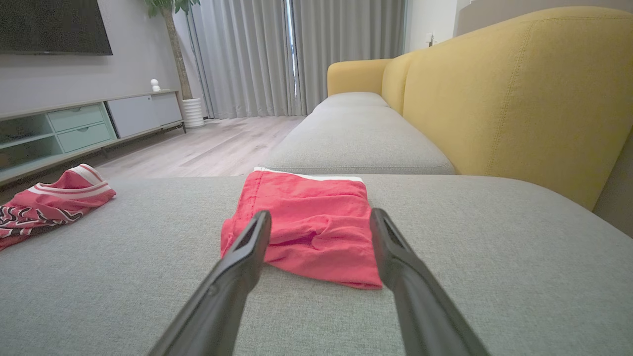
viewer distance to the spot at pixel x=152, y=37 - 280.2 centimetres
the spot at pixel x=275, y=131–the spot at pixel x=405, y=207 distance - 263.8 centimetres
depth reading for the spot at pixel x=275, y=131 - 279.8 centimetres
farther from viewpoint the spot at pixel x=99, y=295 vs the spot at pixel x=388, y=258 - The spot at pixel x=99, y=295
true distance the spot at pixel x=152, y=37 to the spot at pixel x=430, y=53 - 326.0 centimetres
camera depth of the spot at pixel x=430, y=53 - 107.1 centimetres
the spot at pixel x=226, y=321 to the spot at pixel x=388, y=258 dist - 5.3 centimetres
